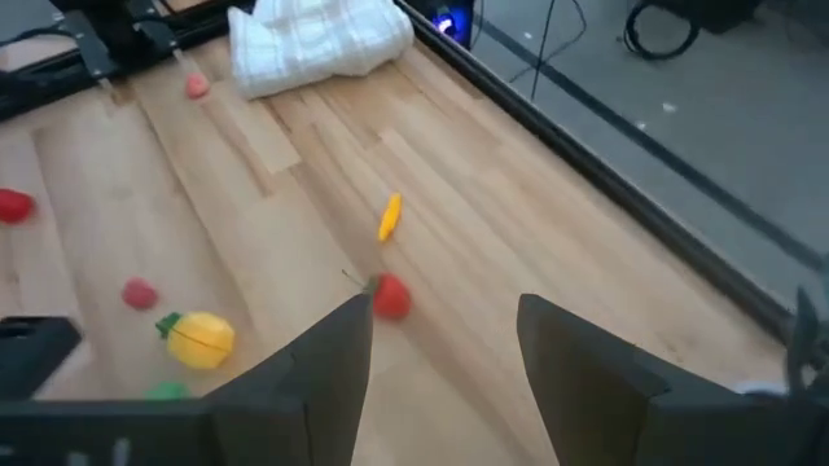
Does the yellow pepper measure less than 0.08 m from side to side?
Yes
